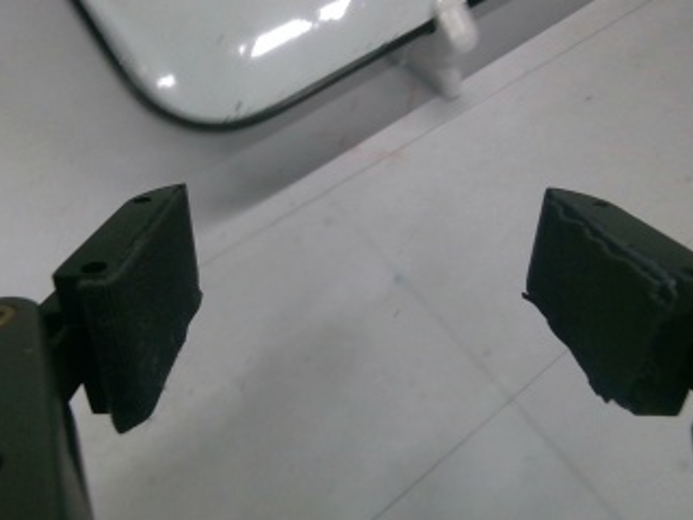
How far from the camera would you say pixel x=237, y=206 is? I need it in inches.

6.6

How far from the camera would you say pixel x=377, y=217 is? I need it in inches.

6.6

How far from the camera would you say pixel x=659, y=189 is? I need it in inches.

7.0

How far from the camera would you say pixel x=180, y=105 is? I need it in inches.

5.5

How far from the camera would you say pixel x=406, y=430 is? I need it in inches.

5.3

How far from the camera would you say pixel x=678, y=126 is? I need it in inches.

7.6

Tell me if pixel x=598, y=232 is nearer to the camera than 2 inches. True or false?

false

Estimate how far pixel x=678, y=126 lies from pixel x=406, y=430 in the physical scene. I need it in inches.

6.6

